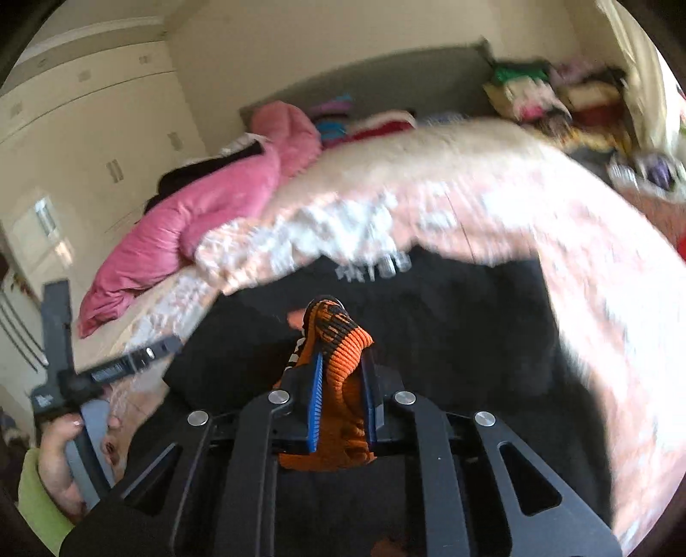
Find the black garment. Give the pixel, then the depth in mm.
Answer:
[472,326], 206 mm

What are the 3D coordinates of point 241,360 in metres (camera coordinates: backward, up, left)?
(-0.239, -0.078, 0.098)

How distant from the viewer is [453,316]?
223 millimetres

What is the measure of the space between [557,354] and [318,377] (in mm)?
177

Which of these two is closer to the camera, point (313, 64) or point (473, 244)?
point (473, 244)

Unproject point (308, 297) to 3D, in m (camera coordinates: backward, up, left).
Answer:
(-0.310, -0.019, 0.038)

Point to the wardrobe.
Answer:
(99, 129)

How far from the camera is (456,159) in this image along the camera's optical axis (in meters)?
0.669

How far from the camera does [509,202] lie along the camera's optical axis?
1.236 feet

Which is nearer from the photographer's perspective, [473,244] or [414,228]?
[473,244]

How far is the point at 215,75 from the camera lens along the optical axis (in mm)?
1819

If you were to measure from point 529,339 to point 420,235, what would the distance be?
239mm

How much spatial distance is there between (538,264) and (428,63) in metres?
1.878

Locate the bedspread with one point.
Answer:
[579,257]

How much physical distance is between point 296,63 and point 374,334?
2.401 metres

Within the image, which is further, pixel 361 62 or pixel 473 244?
pixel 361 62

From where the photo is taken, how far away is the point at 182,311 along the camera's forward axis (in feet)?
1.321

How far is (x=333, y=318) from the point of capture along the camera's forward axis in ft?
0.396

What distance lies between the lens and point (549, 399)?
125 mm

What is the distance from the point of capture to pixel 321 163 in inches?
46.26
